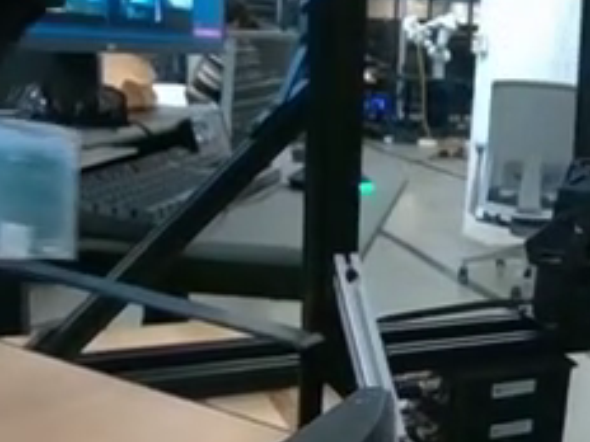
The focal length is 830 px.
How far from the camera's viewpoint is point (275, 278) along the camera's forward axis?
0.829 meters

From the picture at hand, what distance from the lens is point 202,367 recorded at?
662mm

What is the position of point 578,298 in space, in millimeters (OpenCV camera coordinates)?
(260, 71, 724)

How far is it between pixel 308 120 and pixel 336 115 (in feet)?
0.071

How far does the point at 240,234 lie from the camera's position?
88.4 centimetres

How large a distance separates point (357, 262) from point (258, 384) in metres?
0.122

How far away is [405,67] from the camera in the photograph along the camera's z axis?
192.45 inches

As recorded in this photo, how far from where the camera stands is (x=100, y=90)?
1.107m

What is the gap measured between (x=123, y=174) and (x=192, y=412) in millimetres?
760

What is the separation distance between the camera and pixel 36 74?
1.070 meters

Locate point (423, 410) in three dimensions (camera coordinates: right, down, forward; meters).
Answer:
(0.108, 0.161, 0.685)

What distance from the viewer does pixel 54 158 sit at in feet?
0.959

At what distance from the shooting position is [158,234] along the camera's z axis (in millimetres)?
606

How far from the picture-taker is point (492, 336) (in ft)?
2.336

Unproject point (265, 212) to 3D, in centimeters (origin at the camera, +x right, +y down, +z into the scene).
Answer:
(-2.9, -0.9, 97.4)

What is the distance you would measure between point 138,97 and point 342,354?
0.685 metres
